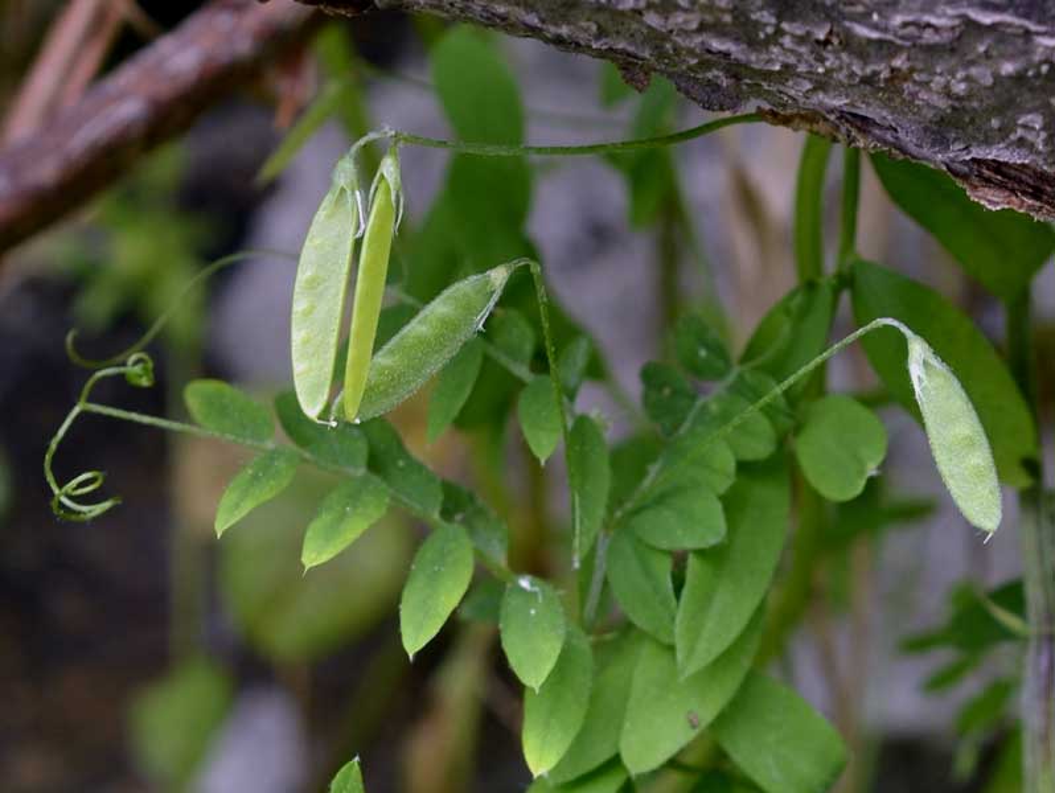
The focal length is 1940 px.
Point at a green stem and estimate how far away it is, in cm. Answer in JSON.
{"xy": [555, 148], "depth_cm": 18.3}
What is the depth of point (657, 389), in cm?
21.3
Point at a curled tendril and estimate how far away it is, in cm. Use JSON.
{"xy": [167, 311], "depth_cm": 21.2}
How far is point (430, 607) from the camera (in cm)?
18.8
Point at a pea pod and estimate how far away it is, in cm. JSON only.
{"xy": [370, 280], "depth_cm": 16.7}
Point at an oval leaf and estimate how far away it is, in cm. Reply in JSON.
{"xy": [953, 352], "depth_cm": 20.6}
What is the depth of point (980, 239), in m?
0.212
